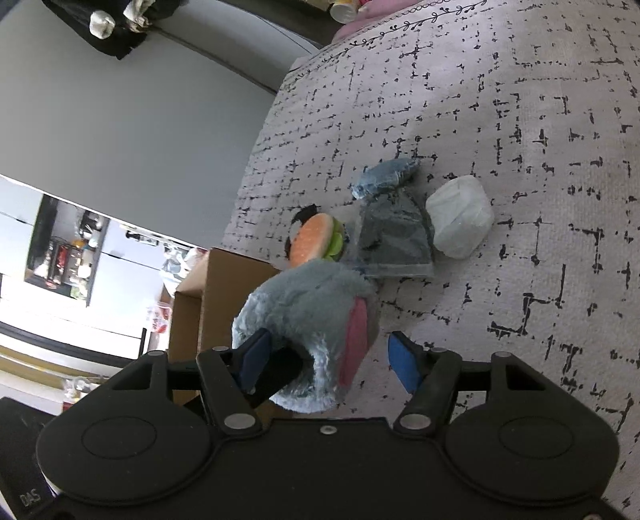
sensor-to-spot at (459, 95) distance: 21.6 centimetres.
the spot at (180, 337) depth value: 36.0 centimetres.
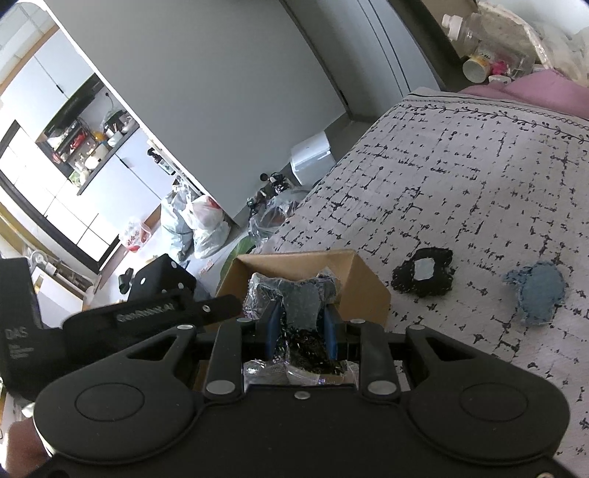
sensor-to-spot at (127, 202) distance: 203.8 centimetres.
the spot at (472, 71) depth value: 45.3 centimetres.
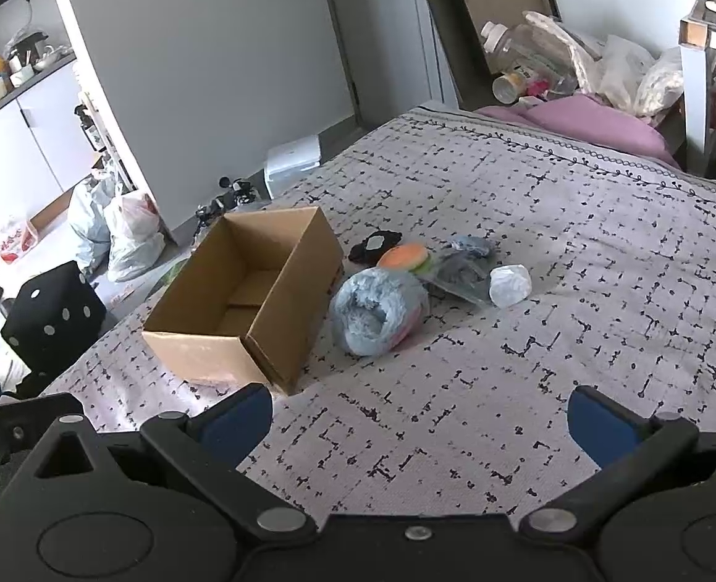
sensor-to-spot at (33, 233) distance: 202.7 centimetres.
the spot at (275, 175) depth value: 151.9 centimetres.
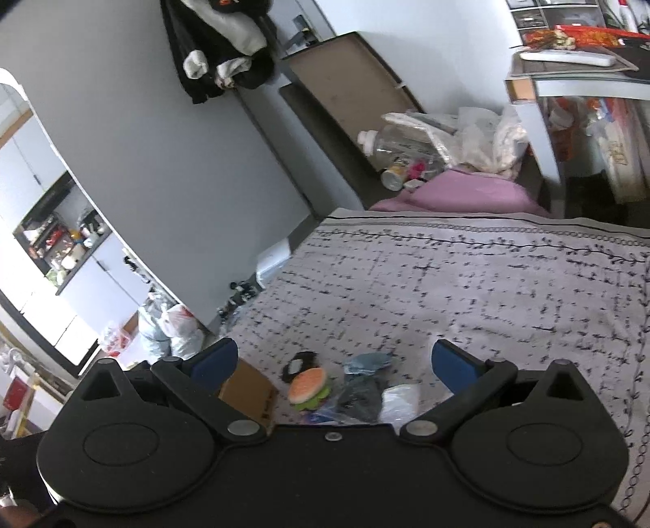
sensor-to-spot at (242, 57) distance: 93.4 centimetres.
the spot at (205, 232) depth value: 141.6 centimetres.
